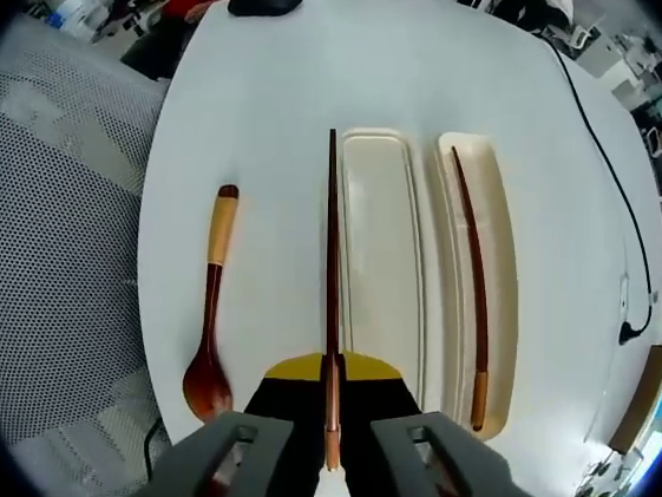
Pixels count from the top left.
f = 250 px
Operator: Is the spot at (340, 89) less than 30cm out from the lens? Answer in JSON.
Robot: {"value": true}
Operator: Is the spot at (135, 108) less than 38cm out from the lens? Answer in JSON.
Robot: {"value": true}
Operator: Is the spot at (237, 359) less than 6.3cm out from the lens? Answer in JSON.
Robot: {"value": false}
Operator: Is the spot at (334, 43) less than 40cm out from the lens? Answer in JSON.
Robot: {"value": true}
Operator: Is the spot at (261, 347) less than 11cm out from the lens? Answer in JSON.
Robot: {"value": false}
